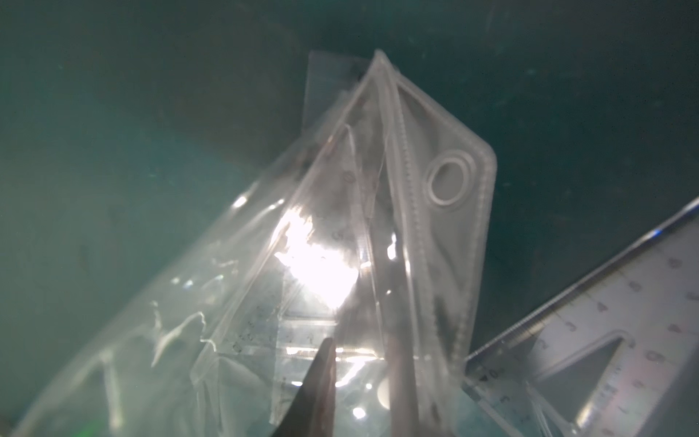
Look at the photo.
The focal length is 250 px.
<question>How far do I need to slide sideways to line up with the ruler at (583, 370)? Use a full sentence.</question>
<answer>For the fingers to line up with the ruler at (583, 370), the hand should shift 3.0 in right.</answer>
